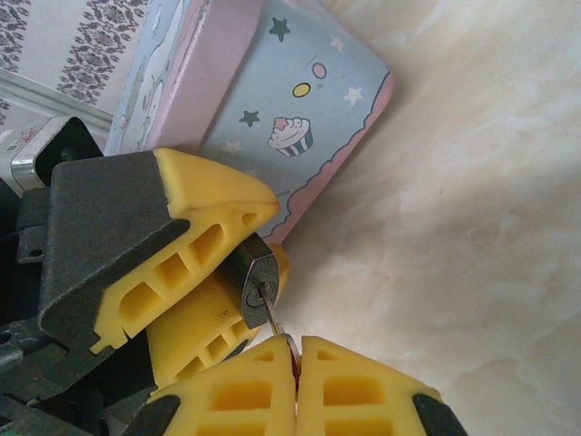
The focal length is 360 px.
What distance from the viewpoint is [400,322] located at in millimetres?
128

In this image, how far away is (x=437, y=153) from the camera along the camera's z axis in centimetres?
13.4

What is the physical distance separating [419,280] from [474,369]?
33 millimetres

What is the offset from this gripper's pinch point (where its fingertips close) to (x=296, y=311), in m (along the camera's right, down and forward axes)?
(0.002, 0.008, 0.078)

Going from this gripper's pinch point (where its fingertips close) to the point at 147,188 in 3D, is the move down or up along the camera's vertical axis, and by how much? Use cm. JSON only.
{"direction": "up", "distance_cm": 4.5}

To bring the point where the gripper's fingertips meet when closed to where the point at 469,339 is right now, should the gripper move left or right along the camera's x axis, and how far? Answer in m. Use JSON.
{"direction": "right", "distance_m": 0.055}

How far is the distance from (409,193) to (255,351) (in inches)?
3.51

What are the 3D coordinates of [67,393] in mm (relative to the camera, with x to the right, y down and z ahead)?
(-63, 49, 100)

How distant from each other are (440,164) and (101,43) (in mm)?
652

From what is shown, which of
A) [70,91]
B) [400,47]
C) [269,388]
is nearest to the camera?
[269,388]

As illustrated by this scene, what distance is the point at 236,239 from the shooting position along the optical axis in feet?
0.353

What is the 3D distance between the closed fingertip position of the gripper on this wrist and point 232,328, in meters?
0.039

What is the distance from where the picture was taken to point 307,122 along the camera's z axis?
131 mm

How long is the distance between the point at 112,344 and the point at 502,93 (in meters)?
0.145

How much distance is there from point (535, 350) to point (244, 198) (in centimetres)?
9.2

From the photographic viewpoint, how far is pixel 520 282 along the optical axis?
4.04 inches

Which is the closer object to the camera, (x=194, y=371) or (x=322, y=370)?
(x=322, y=370)

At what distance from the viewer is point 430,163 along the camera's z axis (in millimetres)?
136

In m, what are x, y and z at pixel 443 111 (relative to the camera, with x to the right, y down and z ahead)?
(0.059, -0.043, 0.137)

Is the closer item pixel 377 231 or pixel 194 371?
pixel 194 371

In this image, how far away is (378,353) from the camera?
132 mm

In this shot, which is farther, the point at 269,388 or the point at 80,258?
the point at 80,258

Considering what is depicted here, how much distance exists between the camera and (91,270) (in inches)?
3.41

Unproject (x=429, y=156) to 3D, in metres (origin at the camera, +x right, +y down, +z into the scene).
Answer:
(0.053, -0.025, 0.136)

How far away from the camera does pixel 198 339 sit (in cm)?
11.7

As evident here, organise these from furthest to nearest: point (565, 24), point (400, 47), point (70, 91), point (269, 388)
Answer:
point (70, 91), point (400, 47), point (565, 24), point (269, 388)

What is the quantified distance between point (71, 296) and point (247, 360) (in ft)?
0.146
